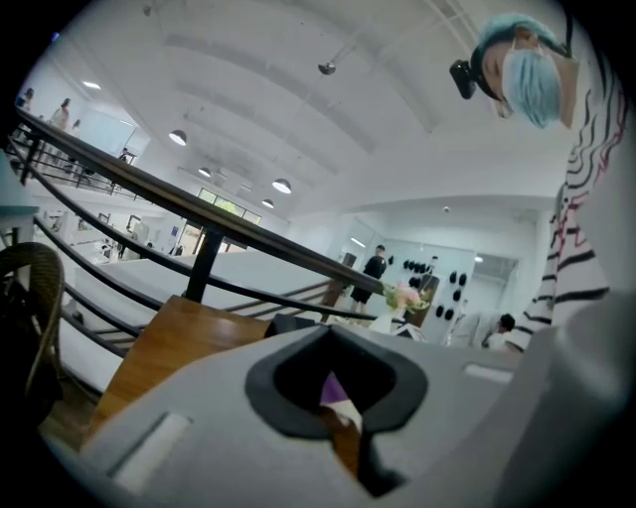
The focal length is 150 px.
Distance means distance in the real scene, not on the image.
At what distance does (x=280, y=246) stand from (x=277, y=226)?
6348mm

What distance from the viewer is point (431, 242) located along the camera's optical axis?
385.4cm

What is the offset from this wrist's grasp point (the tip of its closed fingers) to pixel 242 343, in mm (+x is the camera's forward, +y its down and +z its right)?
(304, 244, -274)

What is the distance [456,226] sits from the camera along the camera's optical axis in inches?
132.27

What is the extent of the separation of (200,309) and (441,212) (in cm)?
511.1

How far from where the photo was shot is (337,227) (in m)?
4.03

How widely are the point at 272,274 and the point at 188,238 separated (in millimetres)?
5374

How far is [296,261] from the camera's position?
2.090ft

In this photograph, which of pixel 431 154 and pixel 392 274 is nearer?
pixel 431 154

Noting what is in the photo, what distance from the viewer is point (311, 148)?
401.9cm

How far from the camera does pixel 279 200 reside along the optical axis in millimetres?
6227

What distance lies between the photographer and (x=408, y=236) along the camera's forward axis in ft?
14.78

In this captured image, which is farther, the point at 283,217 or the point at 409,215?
the point at 283,217

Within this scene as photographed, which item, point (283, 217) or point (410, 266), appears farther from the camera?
point (283, 217)

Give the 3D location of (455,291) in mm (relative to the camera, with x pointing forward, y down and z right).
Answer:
(3013, 956, 3313)

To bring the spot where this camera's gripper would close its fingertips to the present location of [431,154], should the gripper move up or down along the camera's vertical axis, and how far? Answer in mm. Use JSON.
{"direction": "up", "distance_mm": 1738}

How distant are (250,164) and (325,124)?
3323 mm

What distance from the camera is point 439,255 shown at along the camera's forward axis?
11.998 feet

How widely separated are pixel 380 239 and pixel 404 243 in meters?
0.93

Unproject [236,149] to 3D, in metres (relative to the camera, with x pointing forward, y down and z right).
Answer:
(4.336, -3.781, -3.181)

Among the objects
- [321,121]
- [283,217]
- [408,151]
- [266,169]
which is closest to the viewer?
[408,151]

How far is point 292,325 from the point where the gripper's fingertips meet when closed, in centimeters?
39.5

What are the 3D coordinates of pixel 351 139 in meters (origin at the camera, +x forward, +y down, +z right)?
(3.362, -3.009, 0.716)

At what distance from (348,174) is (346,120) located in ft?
4.68

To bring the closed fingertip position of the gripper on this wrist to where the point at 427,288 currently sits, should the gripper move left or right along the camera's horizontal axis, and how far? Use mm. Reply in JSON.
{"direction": "right", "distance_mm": 1277}

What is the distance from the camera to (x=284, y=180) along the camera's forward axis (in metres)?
4.11

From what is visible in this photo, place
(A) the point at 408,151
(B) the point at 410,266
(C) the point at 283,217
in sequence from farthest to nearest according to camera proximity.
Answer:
(C) the point at 283,217 > (B) the point at 410,266 > (A) the point at 408,151
